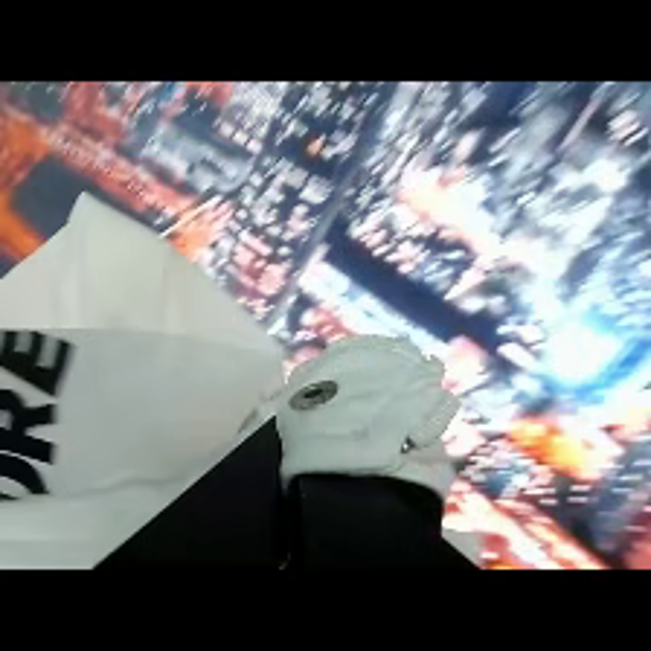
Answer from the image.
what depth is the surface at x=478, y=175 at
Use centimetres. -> That's 36.6 centimeters.
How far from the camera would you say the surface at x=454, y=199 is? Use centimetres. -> It's roughly 37.1 centimeters from the lens.
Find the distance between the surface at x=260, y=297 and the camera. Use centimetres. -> Looks like 41.8 centimeters.
